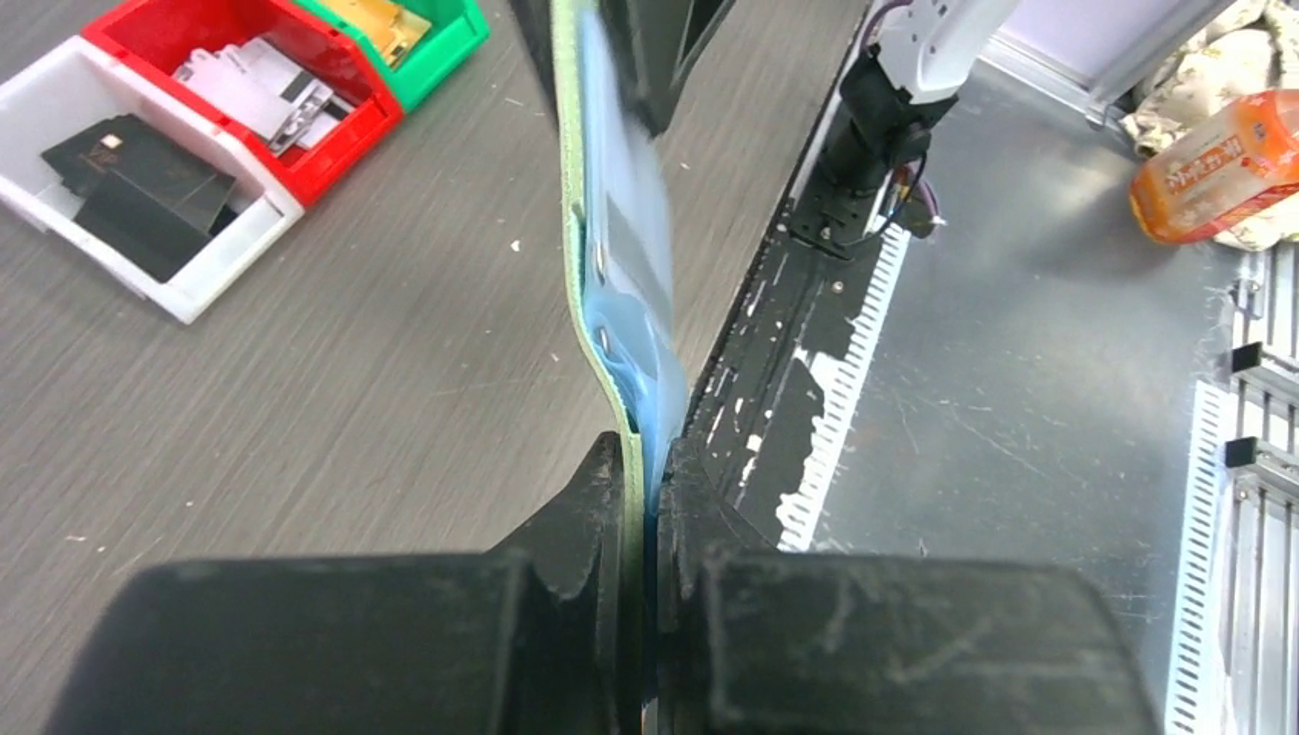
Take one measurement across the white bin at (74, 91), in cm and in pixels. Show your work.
Actual size ≈ 12.4 cm
Edge pixels: (84, 251), (181, 104)
Size in the image = √((181 - 84)² + (251 - 104)²) = 176 px
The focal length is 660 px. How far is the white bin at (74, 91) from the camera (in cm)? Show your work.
Distance = focal length × actual size / size in the image = 660 × 12.4 / 176 = 46.5 cm
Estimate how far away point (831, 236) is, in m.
0.631
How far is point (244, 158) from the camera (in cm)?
47.1
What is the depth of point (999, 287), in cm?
66.4
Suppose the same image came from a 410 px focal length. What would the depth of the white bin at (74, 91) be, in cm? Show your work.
Distance = focal length × actual size / size in the image = 410 × 12.4 / 176 = 28.9 cm
